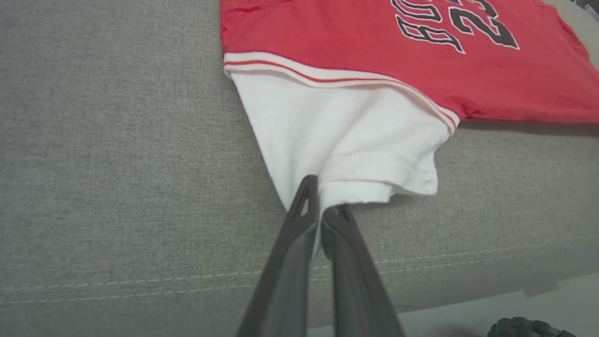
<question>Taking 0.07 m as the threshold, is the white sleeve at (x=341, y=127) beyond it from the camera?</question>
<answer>Yep.</answer>
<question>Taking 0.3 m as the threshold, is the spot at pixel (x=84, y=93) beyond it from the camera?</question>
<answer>Nope.</answer>
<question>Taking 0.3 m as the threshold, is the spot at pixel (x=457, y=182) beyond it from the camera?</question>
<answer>Nope.</answer>
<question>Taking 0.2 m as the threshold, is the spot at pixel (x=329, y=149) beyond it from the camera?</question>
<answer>Nope.</answer>
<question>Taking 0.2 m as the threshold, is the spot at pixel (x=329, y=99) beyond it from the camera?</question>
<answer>Nope.</answer>
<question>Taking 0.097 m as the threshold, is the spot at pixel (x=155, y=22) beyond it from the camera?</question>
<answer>Yep.</answer>
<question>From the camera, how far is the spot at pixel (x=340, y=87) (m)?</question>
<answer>Approx. 0.171 m.</answer>
